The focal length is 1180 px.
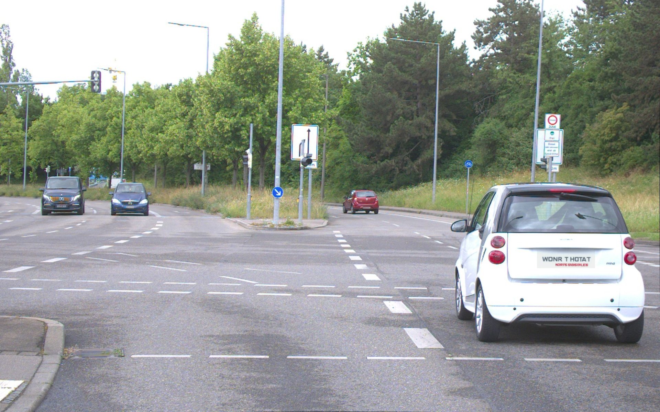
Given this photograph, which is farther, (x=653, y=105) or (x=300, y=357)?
(x=653, y=105)

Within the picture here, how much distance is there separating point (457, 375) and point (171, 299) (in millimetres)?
6566

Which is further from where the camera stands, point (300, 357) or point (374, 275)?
point (374, 275)

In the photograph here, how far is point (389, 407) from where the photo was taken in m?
8.08

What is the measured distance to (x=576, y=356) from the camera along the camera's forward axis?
10.7 m

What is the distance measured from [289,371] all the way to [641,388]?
9.10 feet

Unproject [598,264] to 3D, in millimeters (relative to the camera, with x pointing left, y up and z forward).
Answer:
(-2468, -573, 10743)

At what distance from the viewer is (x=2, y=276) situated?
18863 millimetres

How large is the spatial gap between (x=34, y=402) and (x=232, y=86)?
54141 millimetres

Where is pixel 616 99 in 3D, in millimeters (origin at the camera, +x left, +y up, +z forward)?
(-18478, 6545, 75498)

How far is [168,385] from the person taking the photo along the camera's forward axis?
8.90 m

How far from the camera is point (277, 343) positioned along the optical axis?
11276 mm

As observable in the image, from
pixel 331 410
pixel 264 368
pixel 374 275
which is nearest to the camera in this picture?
pixel 331 410

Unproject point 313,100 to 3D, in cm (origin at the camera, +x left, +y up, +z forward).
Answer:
(77, 535, 6226)

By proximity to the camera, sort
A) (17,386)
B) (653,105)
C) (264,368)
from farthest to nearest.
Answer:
(653,105), (264,368), (17,386)

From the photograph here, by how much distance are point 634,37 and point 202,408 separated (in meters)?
67.9

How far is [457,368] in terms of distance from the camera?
984cm

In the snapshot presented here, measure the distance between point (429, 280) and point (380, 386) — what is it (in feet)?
34.7

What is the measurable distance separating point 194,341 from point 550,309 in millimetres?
3395

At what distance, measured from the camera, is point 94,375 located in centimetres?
943

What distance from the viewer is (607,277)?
10.8 meters

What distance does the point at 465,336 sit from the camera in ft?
39.1

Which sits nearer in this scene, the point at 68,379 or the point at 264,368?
the point at 68,379
